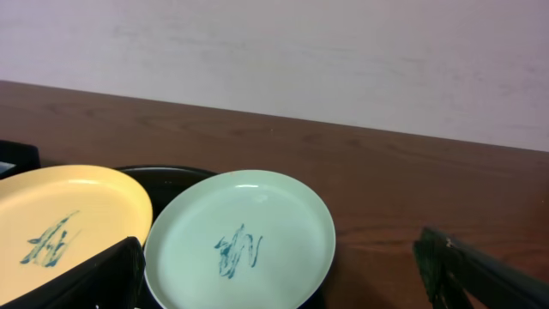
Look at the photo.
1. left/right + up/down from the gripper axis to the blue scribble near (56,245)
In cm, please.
20.5 cm to the left; 11.7 cm down
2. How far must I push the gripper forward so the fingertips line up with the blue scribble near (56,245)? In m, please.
0.128 m
